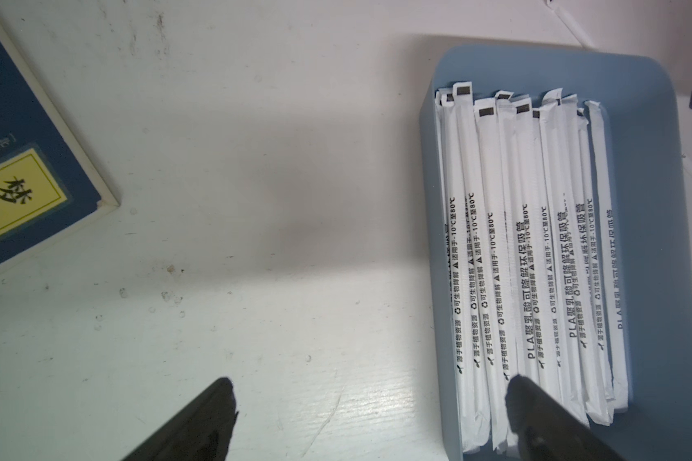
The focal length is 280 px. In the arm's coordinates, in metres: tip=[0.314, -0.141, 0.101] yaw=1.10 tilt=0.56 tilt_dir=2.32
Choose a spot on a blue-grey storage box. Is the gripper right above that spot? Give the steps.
Blue-grey storage box: at (656, 434)
Where the gripper would land: (350, 324)
Offset right in the picture ≈ 0.230 m
Offset up in the picture ≈ -0.086 m
Picture right, in the arm's axes = (cos(yaw), sin(yaw)) = (cos(1.10), sin(1.10)) = (0.454, 0.891)
Picture up, in the arm's axes = (-sin(yaw), cos(yaw)) = (-0.891, 0.454)
Move = offset right × picture right + offset up × picture up = 0.230 × (0.454, 0.891) + (-0.086) × (-0.891, 0.454) = (0.181, 0.166) m
Target = tip + move = (0.314, -0.141) + (0.181, 0.166) = (0.495, 0.025) m
Distance to move = √(0.181² + 0.166²) = 0.246 m
Lined up (within 0.02 m)? 0.246 ≥ 0.02, so no
